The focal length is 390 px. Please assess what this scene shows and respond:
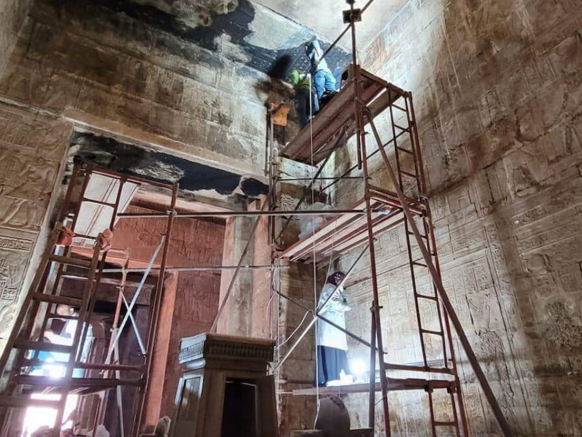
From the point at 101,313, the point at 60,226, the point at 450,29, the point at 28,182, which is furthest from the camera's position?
the point at 101,313

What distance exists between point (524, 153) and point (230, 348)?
12.0ft

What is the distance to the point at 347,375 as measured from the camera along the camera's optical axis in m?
5.02

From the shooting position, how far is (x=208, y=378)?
1983 mm

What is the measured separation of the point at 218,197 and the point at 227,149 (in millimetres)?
1007

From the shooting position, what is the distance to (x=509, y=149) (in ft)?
13.9

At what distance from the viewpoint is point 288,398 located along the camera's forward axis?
508 cm

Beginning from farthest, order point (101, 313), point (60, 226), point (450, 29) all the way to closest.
point (101, 313) → point (450, 29) → point (60, 226)

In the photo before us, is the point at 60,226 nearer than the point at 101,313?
Yes

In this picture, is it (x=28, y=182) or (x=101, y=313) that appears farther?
(x=101, y=313)

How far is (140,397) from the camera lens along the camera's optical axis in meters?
3.06

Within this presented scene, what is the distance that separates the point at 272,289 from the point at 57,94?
13.1ft

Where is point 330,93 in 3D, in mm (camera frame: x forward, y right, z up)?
(6033, 589, 1893)

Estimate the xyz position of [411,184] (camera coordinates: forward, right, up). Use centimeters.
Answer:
(529, 161, 44)

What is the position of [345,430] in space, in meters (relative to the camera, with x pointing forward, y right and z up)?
(1.50, 0.21, -0.82)

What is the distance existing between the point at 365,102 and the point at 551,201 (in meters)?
2.48

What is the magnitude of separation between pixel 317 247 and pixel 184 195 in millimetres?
2626

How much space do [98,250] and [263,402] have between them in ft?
7.59

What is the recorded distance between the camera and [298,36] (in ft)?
23.2

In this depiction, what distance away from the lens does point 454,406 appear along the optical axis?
11.4ft

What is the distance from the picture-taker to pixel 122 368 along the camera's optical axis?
3097 mm

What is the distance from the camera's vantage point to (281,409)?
4.98 m

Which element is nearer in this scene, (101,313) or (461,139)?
(461,139)
